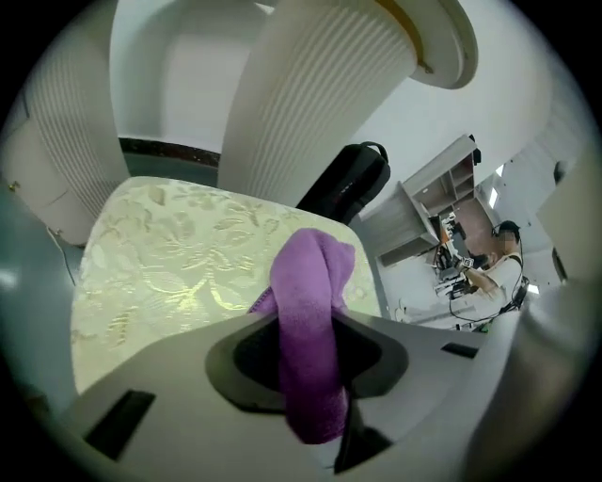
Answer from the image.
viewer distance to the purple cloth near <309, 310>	86 mm
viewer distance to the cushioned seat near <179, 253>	91 mm
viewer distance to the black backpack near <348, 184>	593 mm
